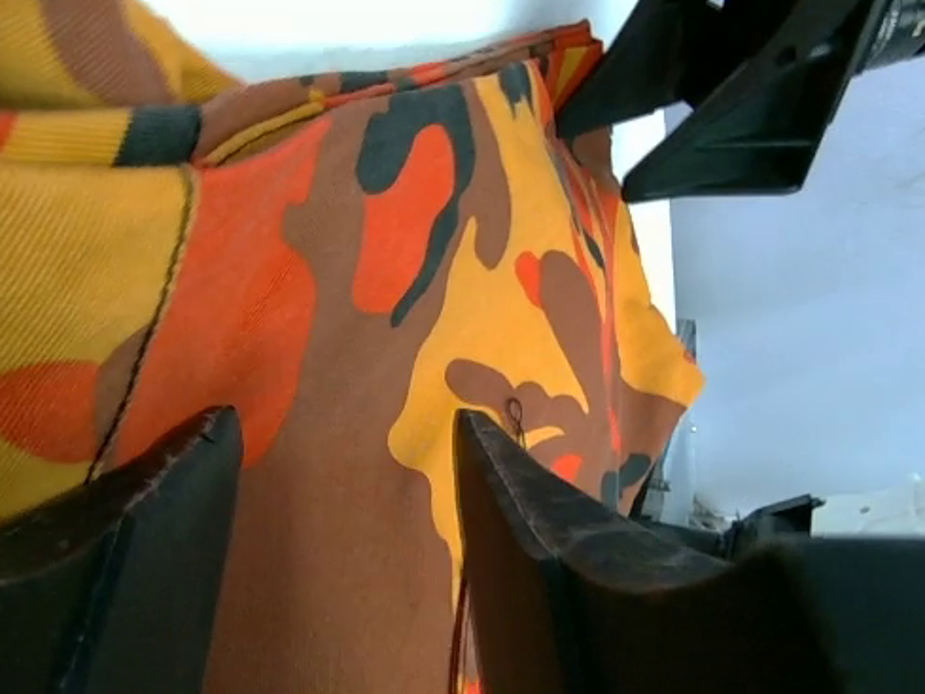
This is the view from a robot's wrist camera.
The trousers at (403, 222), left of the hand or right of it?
right
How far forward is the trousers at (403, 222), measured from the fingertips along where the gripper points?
around 0.069 meters
